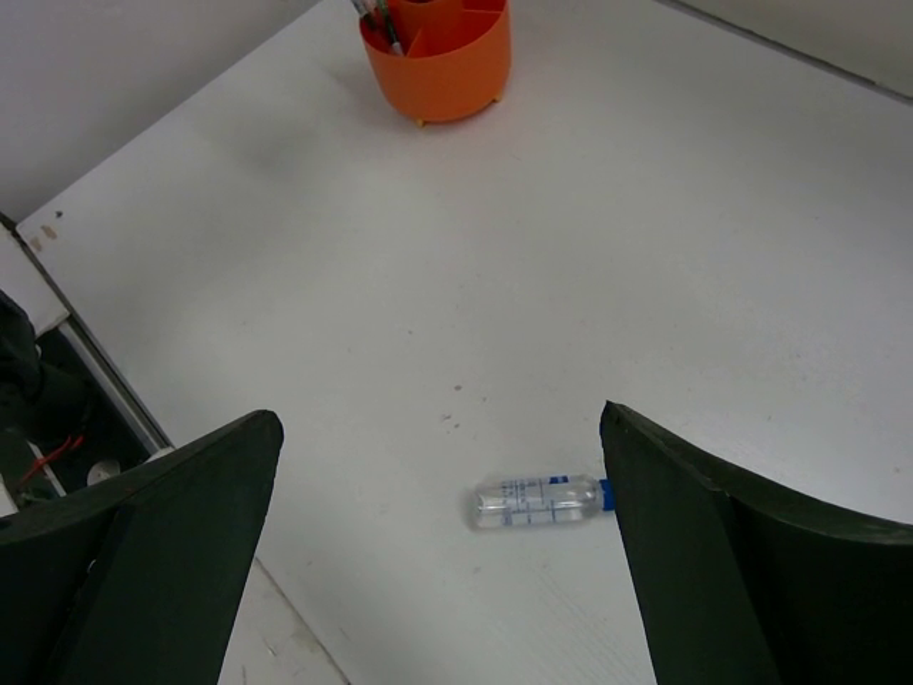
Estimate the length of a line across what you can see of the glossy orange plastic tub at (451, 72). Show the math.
Real span: about 13.9 cm
Edges: (371, 62), (509, 62)
Apparent span = 509 - 371 = 138 px
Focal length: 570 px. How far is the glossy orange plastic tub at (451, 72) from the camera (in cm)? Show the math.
Distance from the camera = focal length * real span / apparent span = 570 * 13.9 / 138 = 57.4 cm
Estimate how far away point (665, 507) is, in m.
0.103
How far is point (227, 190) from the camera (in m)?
0.614
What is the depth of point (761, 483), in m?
0.091
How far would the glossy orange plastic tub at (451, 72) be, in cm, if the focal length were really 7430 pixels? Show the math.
Distance from the camera = focal length * real span / apparent span = 7430 * 13.9 / 138 = 748.4 cm
